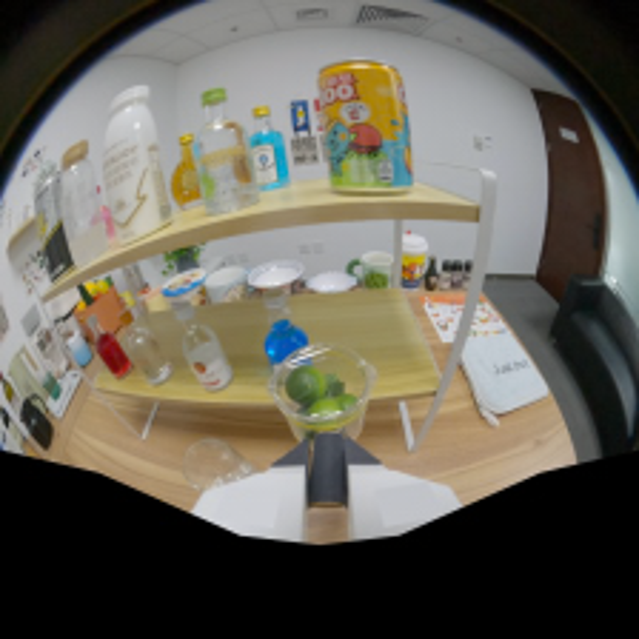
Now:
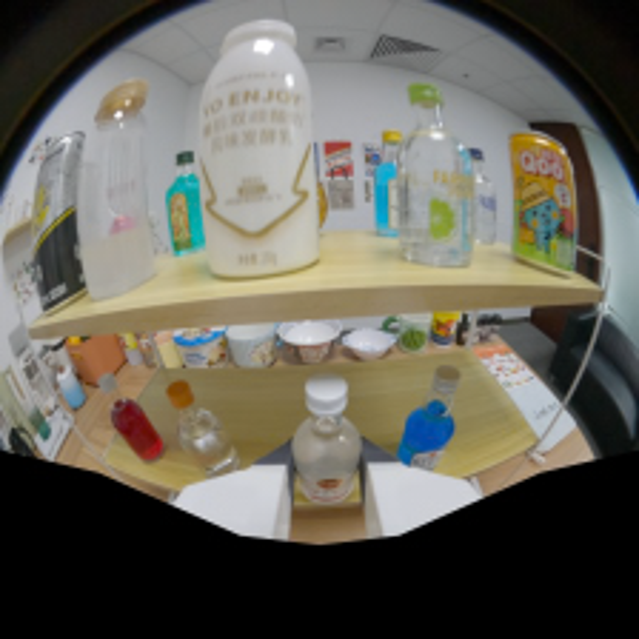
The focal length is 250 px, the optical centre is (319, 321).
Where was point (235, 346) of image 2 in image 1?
[212, 293]
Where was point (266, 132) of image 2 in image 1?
[121, 176]
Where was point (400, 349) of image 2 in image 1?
[365, 291]
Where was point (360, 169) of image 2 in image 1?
hidden
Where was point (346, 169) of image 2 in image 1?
hidden
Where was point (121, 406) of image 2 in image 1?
[101, 337]
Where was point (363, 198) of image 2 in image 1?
hidden
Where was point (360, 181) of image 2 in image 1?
hidden
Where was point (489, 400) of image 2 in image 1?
[394, 336]
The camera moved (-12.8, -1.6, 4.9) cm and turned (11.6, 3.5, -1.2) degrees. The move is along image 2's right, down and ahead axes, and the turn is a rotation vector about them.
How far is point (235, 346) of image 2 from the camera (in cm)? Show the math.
Same point in image 1: (212, 293)
Lens distortion: too large to triangulate
Depth ~ 54.4 cm
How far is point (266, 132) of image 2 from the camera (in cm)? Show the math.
Same point in image 1: (121, 176)
Lens distortion: too large to triangulate
Depth ~ 7.0 cm
